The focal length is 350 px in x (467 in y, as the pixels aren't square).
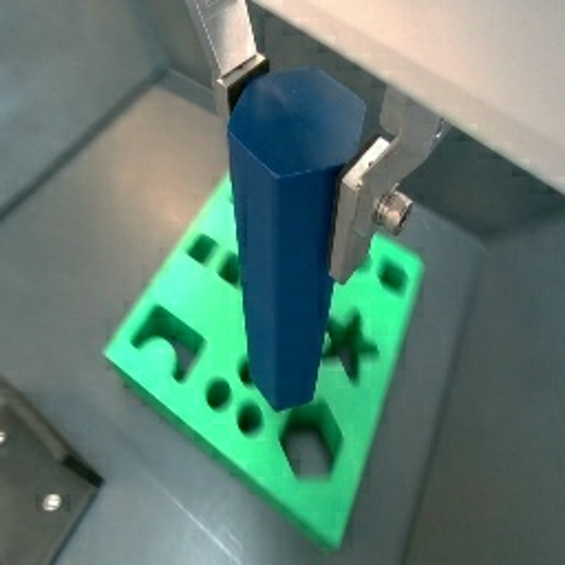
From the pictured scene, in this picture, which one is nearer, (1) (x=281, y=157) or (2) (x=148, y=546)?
(1) (x=281, y=157)

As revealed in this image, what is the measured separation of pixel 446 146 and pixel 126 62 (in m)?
0.48

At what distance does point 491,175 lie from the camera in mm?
401

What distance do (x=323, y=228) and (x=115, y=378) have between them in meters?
0.30

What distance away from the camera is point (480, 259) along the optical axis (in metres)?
0.43

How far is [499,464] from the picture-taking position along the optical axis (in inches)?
10.78

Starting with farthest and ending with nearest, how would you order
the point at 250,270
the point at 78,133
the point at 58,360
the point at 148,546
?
the point at 78,133, the point at 58,360, the point at 148,546, the point at 250,270

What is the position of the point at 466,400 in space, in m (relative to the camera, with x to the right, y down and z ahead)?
(0.183, 0.085, 0.328)

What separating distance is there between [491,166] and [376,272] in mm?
178

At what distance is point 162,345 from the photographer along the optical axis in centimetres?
31.1

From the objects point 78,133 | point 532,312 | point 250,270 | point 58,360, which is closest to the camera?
point 250,270

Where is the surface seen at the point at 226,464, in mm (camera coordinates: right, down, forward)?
(-43, 118, 297)

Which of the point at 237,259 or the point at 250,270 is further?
the point at 237,259

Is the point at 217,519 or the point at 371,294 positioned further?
the point at 371,294

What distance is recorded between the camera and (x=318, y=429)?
0.33 meters

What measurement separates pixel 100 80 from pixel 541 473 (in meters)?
0.63

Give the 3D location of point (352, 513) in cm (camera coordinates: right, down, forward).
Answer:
(6.7, 15.4, 30.4)

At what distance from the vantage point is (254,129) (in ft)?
0.39

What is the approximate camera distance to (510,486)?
26.0cm

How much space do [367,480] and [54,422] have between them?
29.9 cm

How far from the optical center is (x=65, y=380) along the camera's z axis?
13.58 inches

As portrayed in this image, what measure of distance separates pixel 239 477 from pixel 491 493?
0.670 ft

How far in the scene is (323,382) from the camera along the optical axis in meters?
0.30
